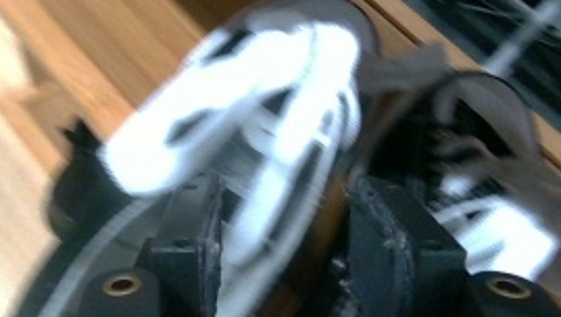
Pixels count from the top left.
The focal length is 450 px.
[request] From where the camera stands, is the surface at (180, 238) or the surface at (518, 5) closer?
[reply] Closer: the surface at (180, 238)
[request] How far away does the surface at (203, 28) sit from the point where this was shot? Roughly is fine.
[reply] I'd estimate 0.26m.
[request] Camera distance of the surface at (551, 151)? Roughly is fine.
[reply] Depth: 0.28m.
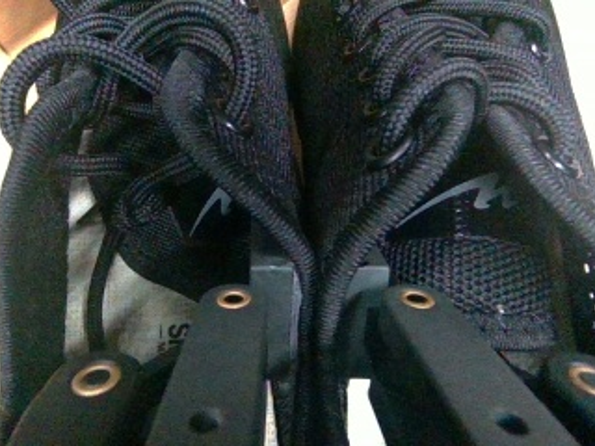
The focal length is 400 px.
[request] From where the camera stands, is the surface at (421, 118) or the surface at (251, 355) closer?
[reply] Closer: the surface at (251, 355)
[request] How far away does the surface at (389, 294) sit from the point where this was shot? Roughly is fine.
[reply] I'd estimate 0.08m.
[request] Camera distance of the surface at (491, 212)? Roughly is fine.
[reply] Depth: 0.09m.
